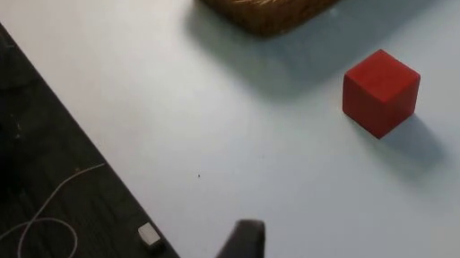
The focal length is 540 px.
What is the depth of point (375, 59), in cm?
49.2
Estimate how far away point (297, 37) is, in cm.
59.8
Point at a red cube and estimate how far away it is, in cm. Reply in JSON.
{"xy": [381, 93], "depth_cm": 46.3}
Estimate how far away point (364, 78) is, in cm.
47.7
